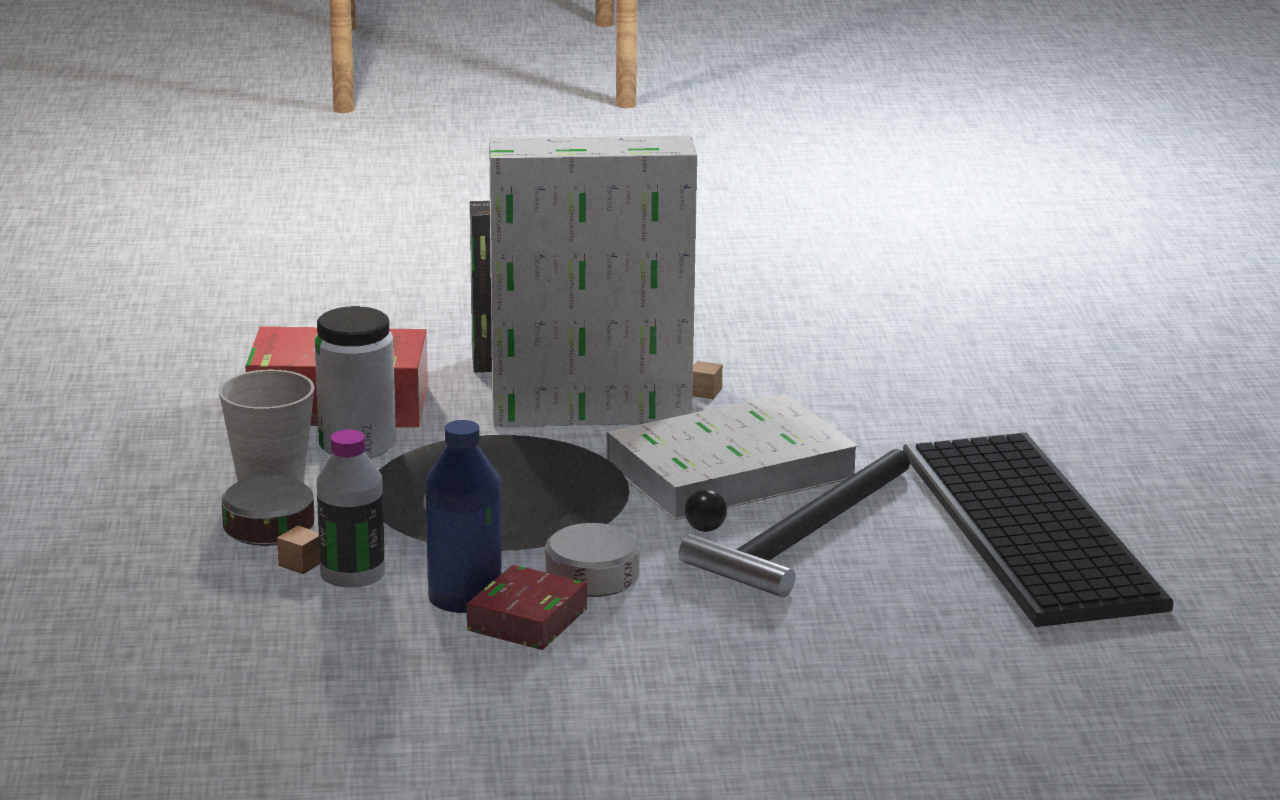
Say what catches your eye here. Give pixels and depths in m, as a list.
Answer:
- cup (268, 422): 2.577 m
- can (266, 508): 2.520 m

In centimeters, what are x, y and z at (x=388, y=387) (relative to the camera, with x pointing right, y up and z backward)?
(-24.6, 1.2, -268.0)

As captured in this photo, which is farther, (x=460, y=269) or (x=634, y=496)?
(x=460, y=269)

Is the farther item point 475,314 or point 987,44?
point 987,44

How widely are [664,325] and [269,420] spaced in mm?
416

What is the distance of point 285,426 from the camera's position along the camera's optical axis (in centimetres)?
258.5

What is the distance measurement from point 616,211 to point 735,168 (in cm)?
82.4

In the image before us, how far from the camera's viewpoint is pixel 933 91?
378.1cm

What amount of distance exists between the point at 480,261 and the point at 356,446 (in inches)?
18.48

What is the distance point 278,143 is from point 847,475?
1.183 meters

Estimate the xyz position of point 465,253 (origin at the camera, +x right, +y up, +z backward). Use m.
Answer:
(-0.204, 0.171, -3.206)

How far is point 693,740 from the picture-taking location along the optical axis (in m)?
2.226

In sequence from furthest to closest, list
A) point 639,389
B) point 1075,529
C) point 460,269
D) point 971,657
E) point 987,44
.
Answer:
point 987,44, point 460,269, point 639,389, point 1075,529, point 971,657

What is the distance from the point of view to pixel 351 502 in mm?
2421

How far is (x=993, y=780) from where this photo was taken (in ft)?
7.138

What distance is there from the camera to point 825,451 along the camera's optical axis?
264.4cm

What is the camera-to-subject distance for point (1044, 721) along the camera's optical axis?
2259 mm

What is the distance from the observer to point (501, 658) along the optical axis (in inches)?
92.27
